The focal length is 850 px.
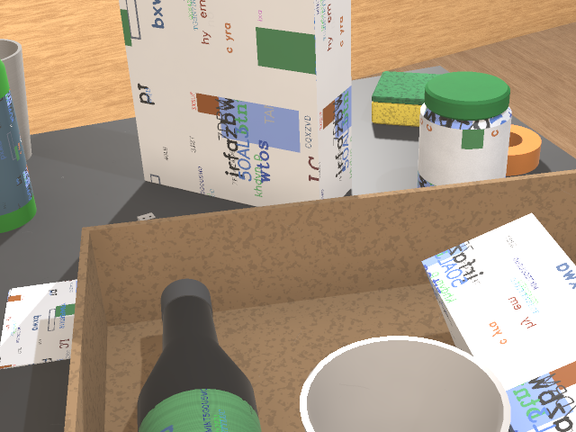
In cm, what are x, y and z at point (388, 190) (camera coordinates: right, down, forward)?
(8.2, -2.1, 69.1)

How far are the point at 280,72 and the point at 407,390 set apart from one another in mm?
276

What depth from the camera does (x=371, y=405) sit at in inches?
16.26

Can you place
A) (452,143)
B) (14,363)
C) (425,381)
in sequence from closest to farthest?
(425,381) → (14,363) → (452,143)

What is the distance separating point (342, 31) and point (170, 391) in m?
0.317

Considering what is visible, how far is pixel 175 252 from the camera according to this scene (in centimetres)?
52.6

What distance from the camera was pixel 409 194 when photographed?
53.3cm

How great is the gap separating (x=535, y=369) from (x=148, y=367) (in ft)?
0.762

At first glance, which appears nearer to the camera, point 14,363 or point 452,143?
point 14,363

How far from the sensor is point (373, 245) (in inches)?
21.57

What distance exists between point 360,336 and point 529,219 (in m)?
0.127

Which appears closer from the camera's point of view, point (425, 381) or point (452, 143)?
point (425, 381)

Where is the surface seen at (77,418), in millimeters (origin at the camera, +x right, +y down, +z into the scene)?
(-93, 89, 377)

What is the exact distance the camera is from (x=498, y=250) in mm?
462

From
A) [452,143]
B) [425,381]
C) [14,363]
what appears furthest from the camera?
[452,143]

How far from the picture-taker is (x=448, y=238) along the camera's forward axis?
1.820 feet

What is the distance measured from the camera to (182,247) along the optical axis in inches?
20.68

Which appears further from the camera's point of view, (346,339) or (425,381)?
(346,339)

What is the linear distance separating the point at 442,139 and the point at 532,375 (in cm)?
26.7

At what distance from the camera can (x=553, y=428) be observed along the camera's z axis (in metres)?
0.358

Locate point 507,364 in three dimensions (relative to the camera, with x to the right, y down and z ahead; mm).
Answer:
(102, 70, 395)

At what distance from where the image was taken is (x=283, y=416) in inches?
18.45

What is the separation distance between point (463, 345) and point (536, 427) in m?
0.089
